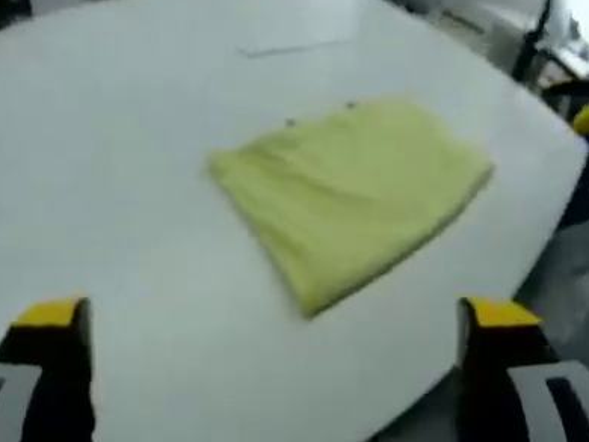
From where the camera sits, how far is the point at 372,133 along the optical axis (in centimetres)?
43.8

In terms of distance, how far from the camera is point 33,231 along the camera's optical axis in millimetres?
265

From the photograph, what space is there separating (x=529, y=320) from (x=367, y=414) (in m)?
0.20

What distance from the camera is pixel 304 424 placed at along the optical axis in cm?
22.1

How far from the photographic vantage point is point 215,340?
25.2 cm

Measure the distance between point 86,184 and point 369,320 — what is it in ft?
1.10

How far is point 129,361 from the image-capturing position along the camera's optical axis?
0.734 feet

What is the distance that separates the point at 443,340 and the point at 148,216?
322mm

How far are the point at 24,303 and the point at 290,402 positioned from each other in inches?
10.15

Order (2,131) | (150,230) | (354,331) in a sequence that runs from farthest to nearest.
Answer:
(2,131) → (150,230) → (354,331)

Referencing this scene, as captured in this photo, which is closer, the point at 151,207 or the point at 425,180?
the point at 151,207

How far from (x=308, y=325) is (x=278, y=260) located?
0.07 m

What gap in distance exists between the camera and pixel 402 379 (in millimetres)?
253

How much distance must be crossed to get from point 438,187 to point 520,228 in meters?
0.15

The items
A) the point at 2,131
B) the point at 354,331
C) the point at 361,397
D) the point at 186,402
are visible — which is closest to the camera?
the point at 186,402

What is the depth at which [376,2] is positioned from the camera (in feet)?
3.16

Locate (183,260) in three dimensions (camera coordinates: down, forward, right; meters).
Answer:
(0.039, 0.290, -0.103)

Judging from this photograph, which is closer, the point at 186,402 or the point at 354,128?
the point at 186,402

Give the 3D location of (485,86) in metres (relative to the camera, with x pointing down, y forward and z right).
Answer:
(-0.310, 0.648, 0.486)

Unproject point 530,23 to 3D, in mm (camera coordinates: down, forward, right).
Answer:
(-1632, 1890, 2207)

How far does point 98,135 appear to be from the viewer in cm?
36.4

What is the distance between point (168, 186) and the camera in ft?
1.10

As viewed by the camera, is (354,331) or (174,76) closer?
(354,331)
